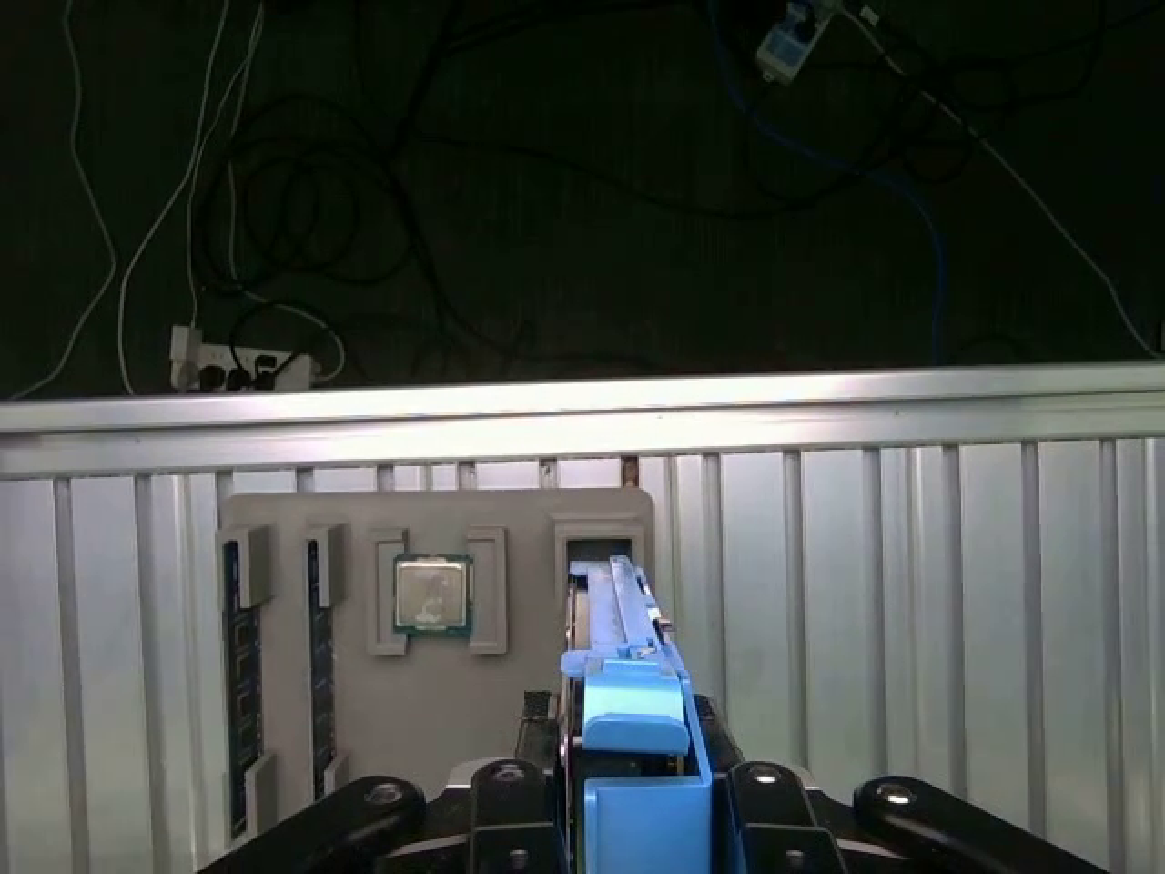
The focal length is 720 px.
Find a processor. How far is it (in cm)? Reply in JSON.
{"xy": [434, 594], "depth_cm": 33.3}
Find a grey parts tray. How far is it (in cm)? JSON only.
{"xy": [346, 514], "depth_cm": 34.2}
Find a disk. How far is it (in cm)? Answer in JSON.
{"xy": [616, 619], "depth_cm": 17.6}
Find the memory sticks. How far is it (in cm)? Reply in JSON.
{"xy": [243, 674], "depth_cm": 33.1}
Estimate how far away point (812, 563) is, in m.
0.36
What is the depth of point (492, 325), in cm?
119.3
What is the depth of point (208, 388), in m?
1.18
